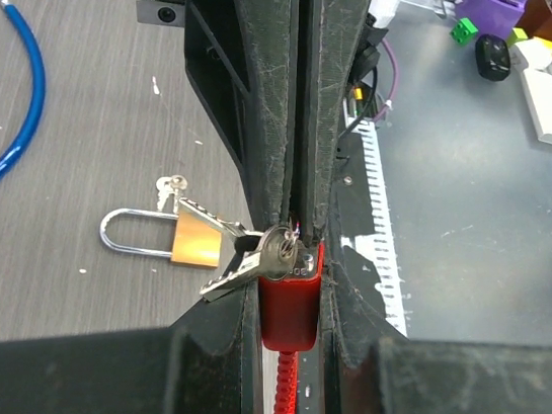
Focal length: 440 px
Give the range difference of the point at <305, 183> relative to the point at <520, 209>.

-49.1 cm.

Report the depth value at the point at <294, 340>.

13.3 cm.

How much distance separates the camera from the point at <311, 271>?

12.3 cm.

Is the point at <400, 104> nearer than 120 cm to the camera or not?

Yes.

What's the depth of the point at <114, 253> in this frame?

42.6 cm.

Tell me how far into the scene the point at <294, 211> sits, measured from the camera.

11.6 cm.

